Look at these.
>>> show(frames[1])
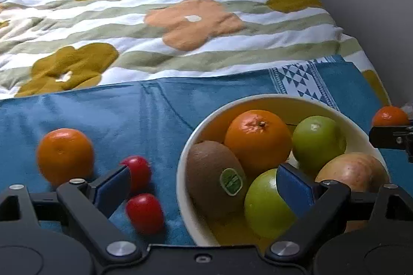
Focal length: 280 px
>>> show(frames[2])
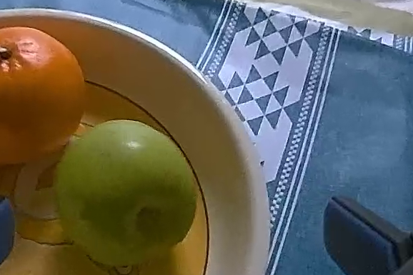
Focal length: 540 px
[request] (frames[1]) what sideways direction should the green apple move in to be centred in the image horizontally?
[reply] left
